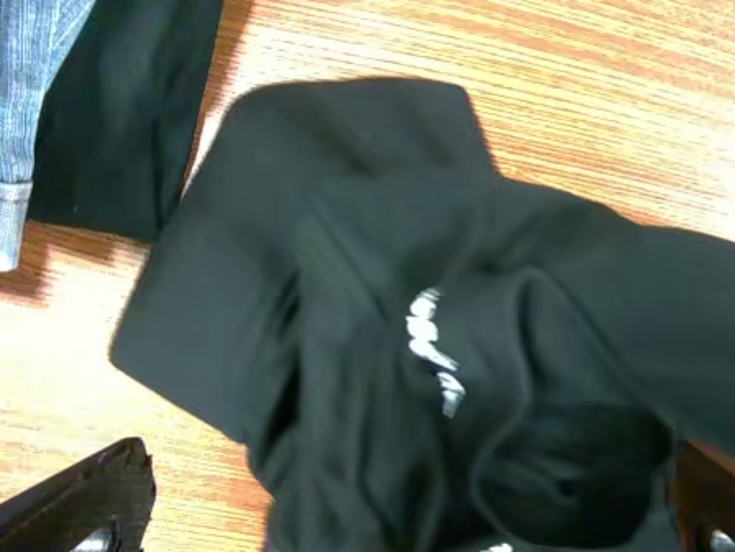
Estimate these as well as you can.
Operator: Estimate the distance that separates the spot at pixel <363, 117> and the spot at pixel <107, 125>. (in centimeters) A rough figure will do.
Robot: 10 cm
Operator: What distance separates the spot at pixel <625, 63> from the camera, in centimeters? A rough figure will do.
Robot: 22 cm
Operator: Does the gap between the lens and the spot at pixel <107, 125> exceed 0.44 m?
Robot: no
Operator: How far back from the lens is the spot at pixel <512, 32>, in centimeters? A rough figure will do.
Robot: 22 cm
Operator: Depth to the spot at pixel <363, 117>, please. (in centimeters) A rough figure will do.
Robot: 22 cm
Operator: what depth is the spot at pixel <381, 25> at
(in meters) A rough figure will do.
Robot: 0.22 m
